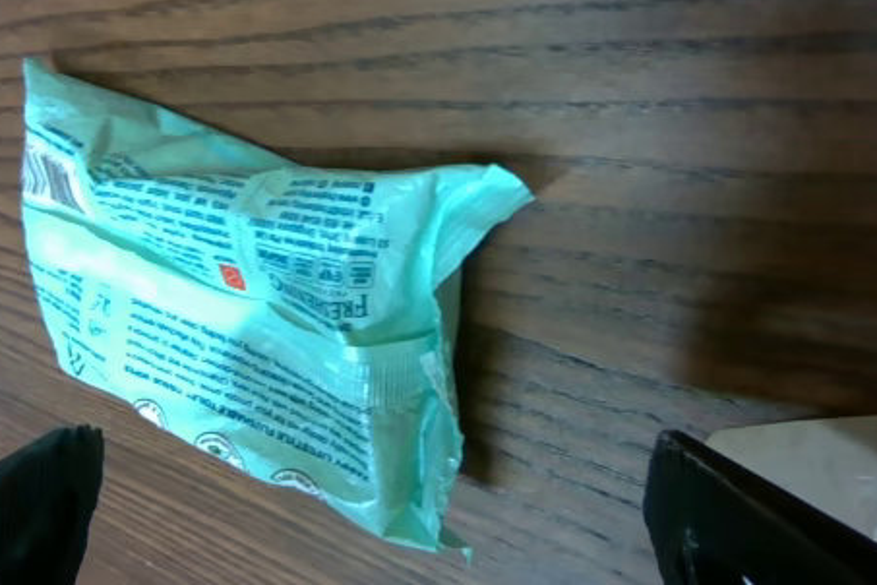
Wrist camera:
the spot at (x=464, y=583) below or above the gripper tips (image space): below
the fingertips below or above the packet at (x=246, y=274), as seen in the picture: below
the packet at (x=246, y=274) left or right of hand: left
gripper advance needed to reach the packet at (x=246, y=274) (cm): 2.5
